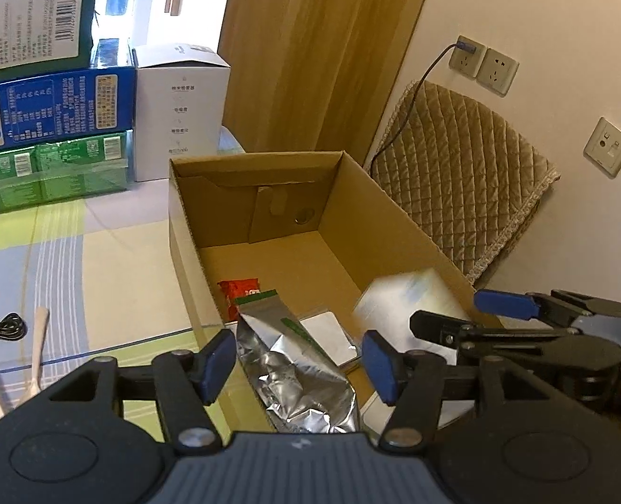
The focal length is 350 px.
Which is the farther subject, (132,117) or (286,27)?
(286,27)

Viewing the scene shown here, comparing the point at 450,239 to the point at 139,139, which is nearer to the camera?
the point at 139,139

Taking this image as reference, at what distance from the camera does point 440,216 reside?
0.758m

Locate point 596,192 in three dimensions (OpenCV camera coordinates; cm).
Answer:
(55.7, -11.5, 51.1)

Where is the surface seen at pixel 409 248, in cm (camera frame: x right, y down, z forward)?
(10.1, -0.4, 35.4)

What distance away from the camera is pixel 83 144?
1.234ft

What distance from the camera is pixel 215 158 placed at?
1.133 ft

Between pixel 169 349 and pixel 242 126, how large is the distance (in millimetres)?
550

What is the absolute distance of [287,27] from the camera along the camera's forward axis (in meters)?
0.606

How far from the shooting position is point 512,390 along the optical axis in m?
0.081

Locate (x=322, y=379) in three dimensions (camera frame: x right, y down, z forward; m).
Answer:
(0.009, 0.096, 0.254)

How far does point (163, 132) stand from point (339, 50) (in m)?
0.474

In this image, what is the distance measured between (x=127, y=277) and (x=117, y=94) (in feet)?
0.756

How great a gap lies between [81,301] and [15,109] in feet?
0.845

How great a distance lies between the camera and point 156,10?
86.6 cm

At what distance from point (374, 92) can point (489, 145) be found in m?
0.356

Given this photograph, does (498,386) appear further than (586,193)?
No

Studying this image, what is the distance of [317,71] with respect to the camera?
72.1 cm

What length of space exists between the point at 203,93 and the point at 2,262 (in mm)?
354

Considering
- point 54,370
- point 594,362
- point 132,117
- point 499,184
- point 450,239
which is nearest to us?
point 594,362

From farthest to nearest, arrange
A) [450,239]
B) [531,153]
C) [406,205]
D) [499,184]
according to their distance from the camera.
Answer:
[406,205] > [450,239] > [499,184] > [531,153]

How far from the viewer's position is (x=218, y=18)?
0.540m

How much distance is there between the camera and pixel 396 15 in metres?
0.705
